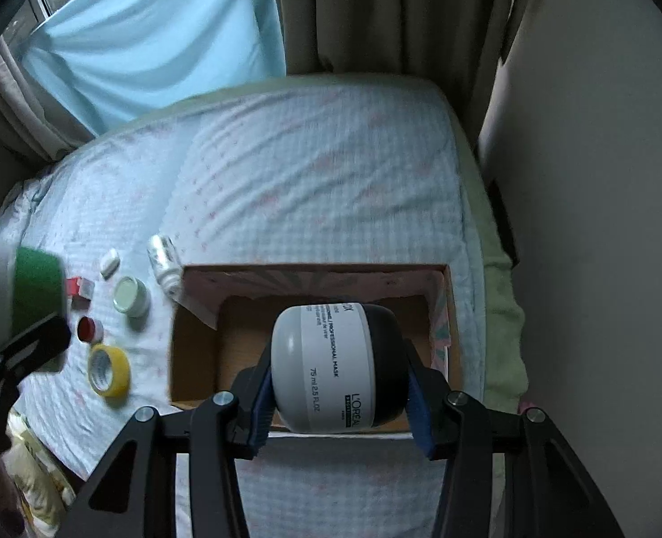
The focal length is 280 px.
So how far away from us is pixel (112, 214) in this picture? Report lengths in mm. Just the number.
486

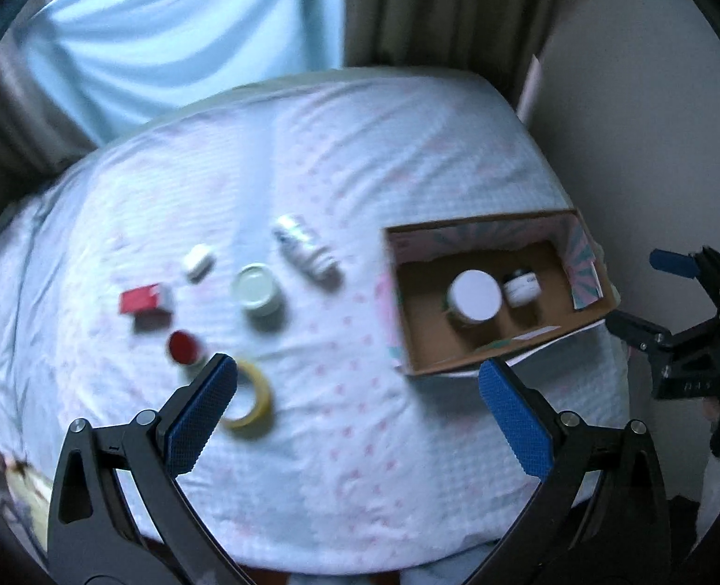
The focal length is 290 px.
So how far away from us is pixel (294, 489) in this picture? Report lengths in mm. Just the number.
318

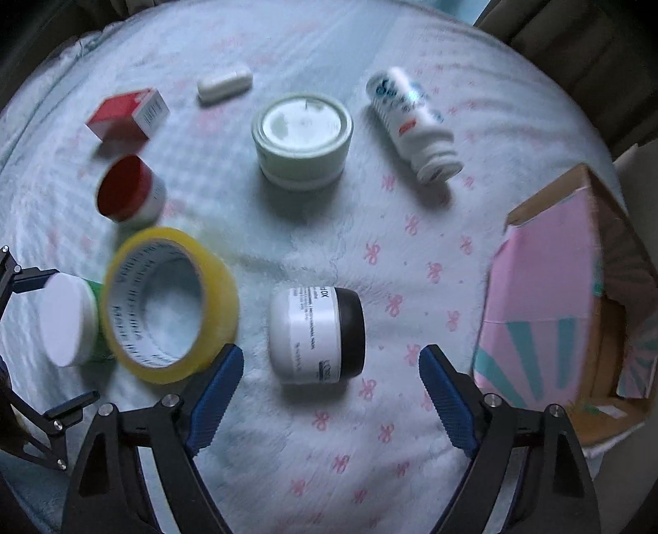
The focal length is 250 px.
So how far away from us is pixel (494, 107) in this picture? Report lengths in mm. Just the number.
202

